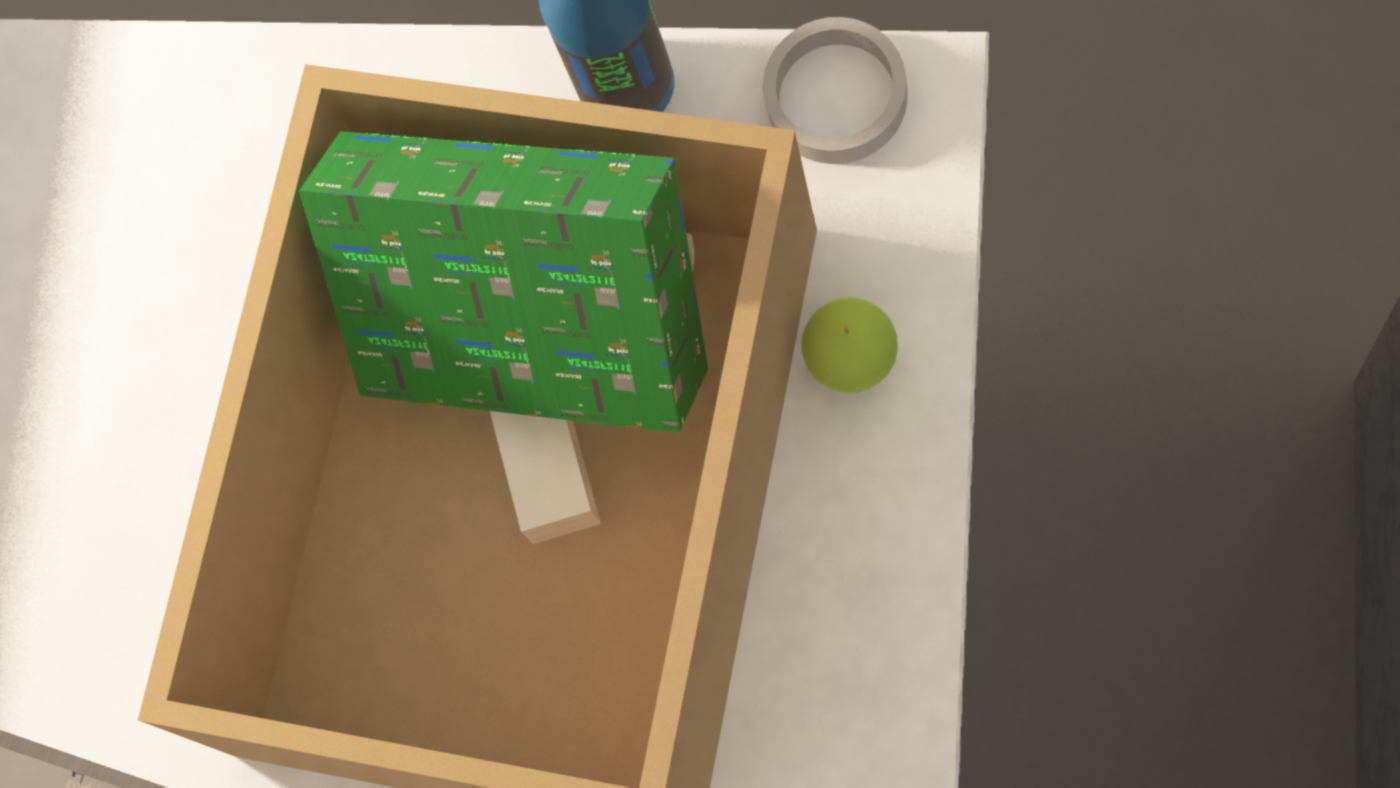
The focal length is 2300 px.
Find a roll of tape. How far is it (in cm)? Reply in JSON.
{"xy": [828, 37], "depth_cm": 151.4}
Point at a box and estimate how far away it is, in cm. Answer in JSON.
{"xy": [510, 278], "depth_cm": 132.8}
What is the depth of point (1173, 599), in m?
2.23
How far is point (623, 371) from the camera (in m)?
1.35
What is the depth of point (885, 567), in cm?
142.7
